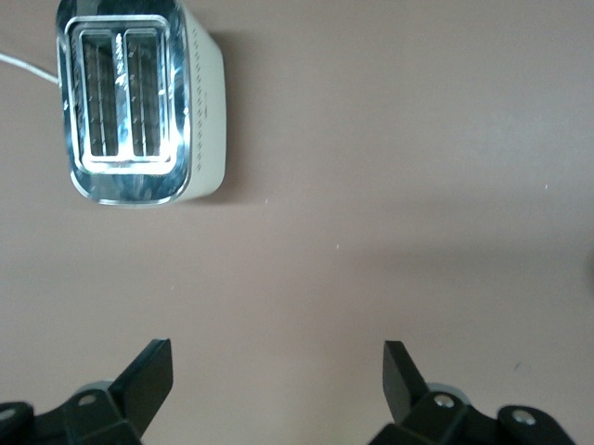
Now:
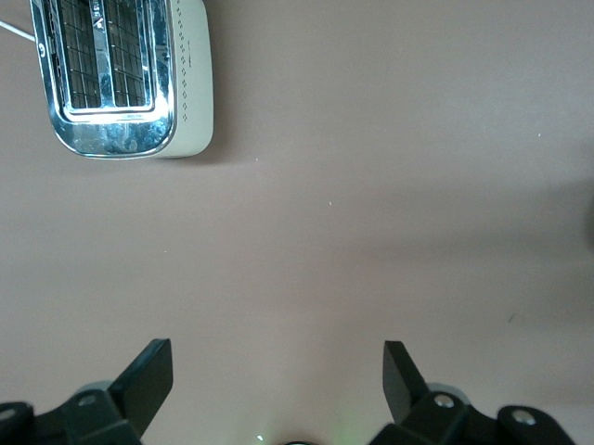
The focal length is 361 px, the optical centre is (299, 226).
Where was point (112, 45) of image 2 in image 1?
[133, 98]
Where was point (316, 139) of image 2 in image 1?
[326, 183]
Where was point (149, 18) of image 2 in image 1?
[170, 74]
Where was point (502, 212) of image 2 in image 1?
[509, 260]
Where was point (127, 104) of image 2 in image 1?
[143, 153]
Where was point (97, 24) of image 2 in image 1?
[120, 80]
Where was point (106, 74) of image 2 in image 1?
[125, 127]
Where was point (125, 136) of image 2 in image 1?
[140, 186]
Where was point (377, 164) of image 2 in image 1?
[385, 209]
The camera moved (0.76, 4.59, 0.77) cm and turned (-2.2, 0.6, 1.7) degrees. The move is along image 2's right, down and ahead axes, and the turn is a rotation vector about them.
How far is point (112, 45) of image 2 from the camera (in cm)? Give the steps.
Same point in image 1: (133, 98)
Lens distortion: small
Without the rotation = (133, 98) rotated by (2.2, -0.6, -1.7) degrees = (122, 87)
Parallax in y = 87 − 45 = 42 px
Pixels from centre = 87 − 226 = -139 px
Depth = (focal length × move down − pixels from centre × move ahead) ÷ parallax = (361 × 4.59 − (-139) × 0.77) ÷ 42 = (1656.99 − (-107.03)) ÷ 42 = 1764.02 ÷ 42 = 42.0 cm
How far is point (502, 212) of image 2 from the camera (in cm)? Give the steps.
Same point in image 1: (509, 260)
Lens distortion: small
Without the rotation = (509, 260) rotated by (2.2, -0.6, -1.7) degrees = (504, 240)
Parallax in y = 240 − 212 = 28 px
Pixels from centre = 240 − 226 = 14 px
Depth = (focal length × move down − pixels from centre × move ahead) ÷ parallax = (361 × 4.59 − 14 × 0.77) ÷ 28 = (1656.99 − 10.78) ÷ 28 = 1646.21 ÷ 28 = 58.8 cm
